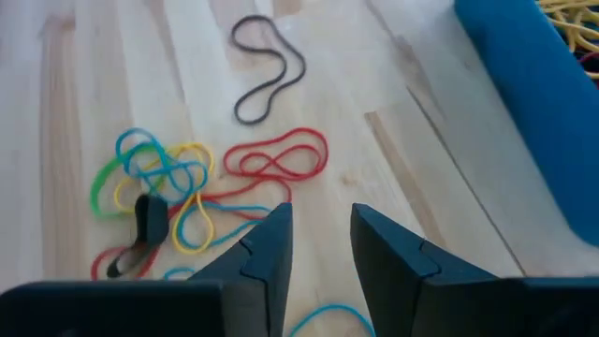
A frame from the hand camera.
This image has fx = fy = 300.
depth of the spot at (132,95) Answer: 10 in
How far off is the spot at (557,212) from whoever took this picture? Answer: 8 in
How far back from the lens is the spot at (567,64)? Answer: 7 in
